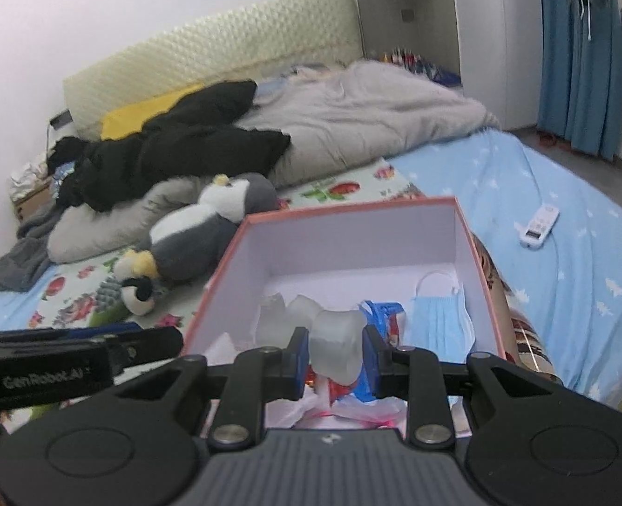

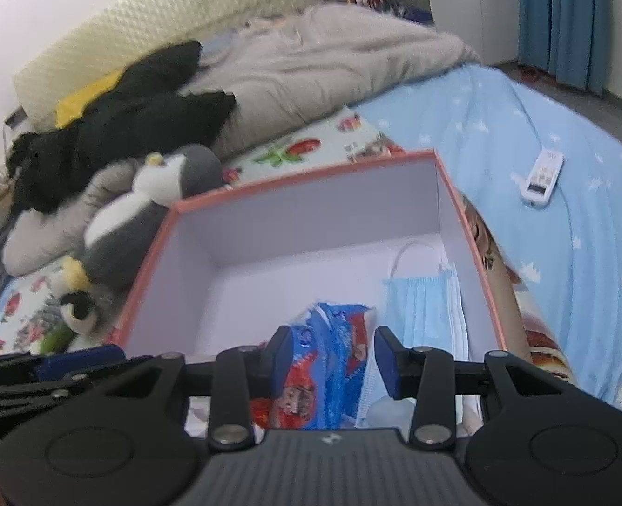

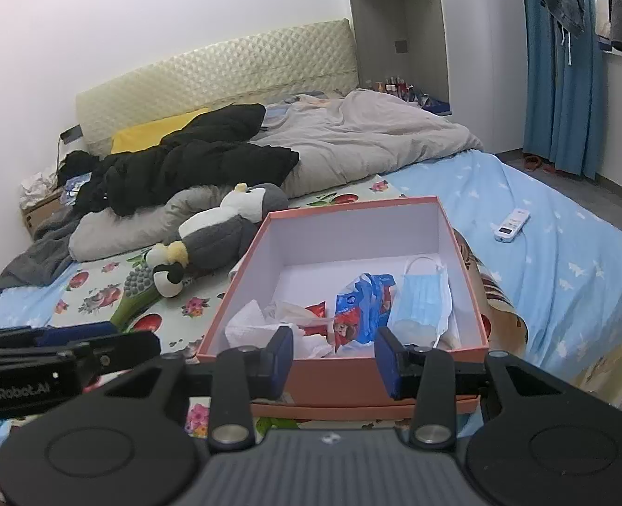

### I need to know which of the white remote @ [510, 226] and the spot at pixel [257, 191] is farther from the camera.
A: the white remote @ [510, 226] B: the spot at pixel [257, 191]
B

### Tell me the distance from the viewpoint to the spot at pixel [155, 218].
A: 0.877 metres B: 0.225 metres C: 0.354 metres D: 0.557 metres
A

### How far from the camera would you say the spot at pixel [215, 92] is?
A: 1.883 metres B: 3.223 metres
A

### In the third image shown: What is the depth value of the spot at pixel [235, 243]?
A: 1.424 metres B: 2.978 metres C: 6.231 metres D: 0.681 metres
D

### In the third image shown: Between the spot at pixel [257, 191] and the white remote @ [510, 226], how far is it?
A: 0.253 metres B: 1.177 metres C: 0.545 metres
C

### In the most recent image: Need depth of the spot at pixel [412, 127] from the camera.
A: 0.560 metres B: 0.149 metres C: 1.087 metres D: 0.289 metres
C

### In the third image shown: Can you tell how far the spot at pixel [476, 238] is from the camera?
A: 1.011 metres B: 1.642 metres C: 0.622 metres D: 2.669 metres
C

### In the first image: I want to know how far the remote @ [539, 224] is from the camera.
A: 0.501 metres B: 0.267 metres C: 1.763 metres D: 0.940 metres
A

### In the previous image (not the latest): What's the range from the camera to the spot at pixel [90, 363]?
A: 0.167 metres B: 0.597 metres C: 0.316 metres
A

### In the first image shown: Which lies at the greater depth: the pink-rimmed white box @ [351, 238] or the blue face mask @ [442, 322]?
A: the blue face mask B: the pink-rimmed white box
B

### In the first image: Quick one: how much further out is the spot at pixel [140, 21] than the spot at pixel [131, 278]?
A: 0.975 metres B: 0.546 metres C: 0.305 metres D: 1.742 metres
A

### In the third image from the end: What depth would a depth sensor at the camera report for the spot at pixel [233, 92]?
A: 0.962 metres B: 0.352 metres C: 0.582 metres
A

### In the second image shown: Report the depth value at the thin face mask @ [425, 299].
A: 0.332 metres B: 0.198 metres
A

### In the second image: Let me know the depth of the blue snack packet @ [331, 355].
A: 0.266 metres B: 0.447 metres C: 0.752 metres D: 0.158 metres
A

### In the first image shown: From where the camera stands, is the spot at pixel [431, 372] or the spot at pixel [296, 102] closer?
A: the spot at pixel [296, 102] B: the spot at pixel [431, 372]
B

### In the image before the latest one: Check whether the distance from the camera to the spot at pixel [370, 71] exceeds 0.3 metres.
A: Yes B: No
A

